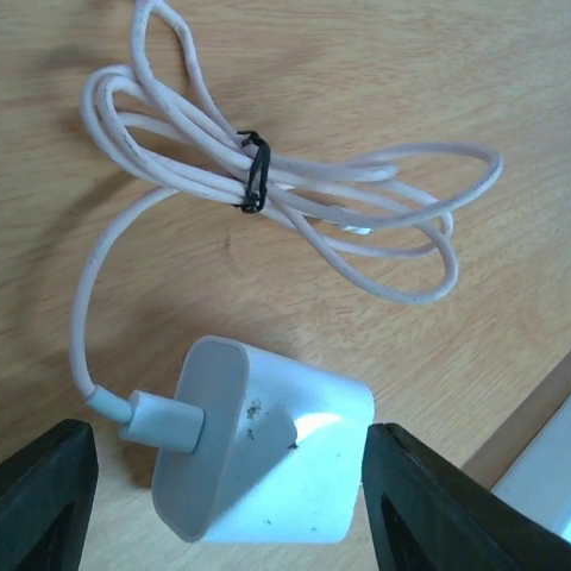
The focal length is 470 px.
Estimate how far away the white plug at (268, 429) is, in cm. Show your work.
True span ≈ 3.9 cm
Opposite edges: (242, 541), (285, 357)
Apparent span = √((285 - 242)² + (541 - 357)²) = 189 px
Depth = focal length × true span / apparent span = 470 × 3.9 / 189 = 9.7 cm
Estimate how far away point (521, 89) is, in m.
0.22
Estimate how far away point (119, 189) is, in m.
0.11
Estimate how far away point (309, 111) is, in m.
0.14
